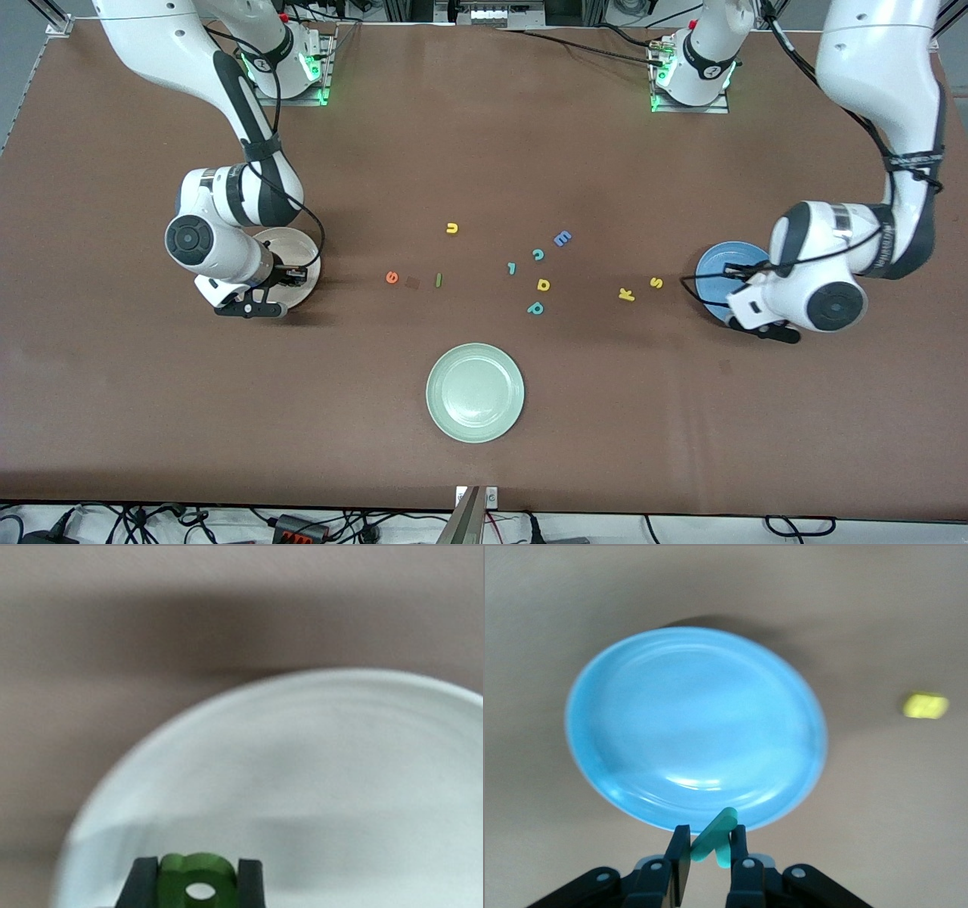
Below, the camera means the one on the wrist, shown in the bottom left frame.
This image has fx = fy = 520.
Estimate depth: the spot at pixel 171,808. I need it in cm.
about 18.6 centimetres

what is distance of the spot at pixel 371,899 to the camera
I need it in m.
about 0.201 metres

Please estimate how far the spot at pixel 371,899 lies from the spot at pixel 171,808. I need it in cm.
about 8.5 centimetres

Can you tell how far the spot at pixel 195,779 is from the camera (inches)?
about 7.2 inches

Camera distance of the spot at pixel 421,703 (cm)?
about 16.7 centimetres

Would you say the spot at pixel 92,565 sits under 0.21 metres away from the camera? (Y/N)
Y

